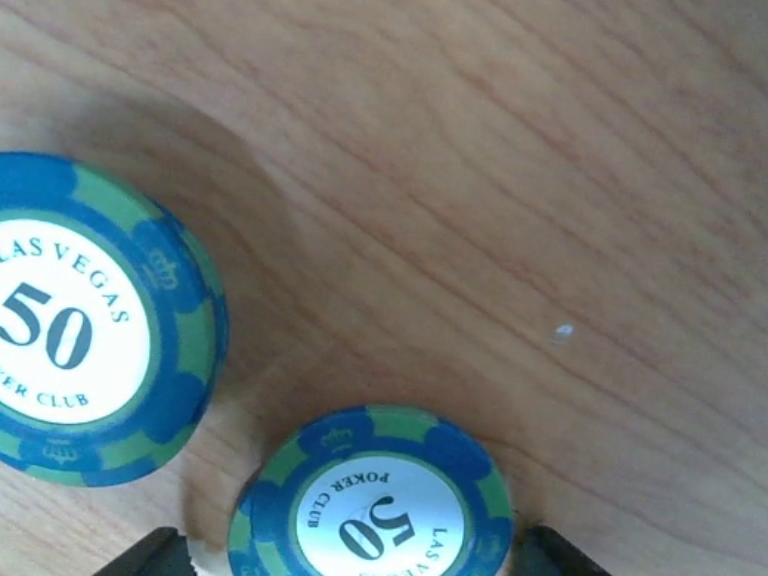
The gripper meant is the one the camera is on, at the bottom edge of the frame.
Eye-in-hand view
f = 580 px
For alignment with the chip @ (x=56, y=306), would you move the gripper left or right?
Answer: Left for the chip @ (x=56, y=306).
